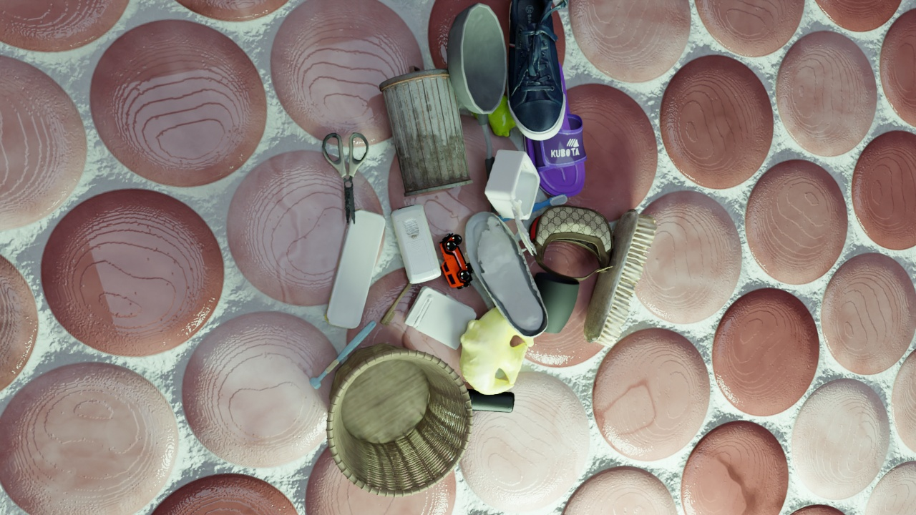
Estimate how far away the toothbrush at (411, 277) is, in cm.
118.5
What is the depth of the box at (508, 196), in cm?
115.9
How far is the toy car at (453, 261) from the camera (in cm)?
118.5
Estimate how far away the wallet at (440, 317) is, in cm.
119.7
